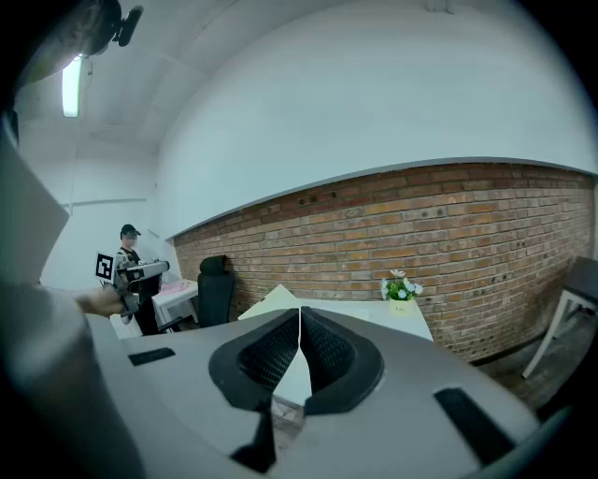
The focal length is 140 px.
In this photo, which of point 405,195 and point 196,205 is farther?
point 196,205

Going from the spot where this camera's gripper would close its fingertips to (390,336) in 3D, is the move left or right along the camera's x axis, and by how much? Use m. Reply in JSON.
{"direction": "right", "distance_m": 0.056}

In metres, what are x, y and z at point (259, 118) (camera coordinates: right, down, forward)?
(-0.257, -0.760, 0.711)

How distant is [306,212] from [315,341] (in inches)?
31.14

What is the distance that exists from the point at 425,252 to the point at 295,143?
34.27 inches

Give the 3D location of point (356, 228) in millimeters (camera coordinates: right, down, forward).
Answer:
(301, -60, 733)

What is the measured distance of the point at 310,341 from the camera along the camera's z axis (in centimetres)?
8.9

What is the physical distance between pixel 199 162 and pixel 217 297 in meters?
1.200

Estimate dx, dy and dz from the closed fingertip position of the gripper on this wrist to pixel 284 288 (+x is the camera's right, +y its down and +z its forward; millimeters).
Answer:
(-84, 226, 680)

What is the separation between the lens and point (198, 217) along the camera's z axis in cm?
111.3

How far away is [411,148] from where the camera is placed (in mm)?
441

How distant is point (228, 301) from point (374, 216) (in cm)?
119.2

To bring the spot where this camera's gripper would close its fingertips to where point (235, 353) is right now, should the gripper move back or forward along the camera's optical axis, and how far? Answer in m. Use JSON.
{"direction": "back", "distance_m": 0.055}

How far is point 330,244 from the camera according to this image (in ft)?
2.646

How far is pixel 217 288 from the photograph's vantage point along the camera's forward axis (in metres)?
1.100

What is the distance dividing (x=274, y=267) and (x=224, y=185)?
0.686 m

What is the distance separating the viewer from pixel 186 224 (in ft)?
4.090

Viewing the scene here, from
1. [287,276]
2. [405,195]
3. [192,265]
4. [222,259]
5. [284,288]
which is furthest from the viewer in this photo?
[192,265]

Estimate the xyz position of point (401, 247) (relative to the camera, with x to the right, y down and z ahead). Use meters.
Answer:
(0.521, 0.039, 0.645)

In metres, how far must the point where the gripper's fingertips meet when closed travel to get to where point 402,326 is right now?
0.662

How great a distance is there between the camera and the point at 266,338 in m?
0.069

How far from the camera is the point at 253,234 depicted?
1045mm

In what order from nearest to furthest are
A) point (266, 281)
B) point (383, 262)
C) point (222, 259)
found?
point (383, 262)
point (266, 281)
point (222, 259)

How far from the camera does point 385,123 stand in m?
0.462

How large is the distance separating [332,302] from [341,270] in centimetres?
21.3

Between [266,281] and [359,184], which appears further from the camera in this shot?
[266,281]

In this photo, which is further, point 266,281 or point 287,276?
point 266,281
